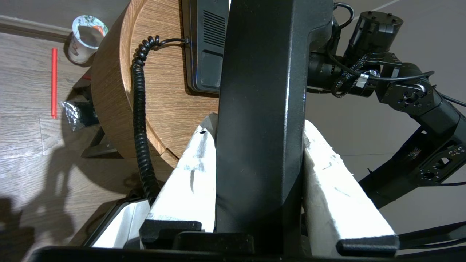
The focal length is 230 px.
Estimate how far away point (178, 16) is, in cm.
38.6
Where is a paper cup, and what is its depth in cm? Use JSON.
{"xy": [89, 28], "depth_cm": 67.6}
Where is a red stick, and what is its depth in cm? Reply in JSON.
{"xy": [54, 49], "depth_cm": 76.0}
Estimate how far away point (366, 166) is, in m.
0.86
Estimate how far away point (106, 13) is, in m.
0.67
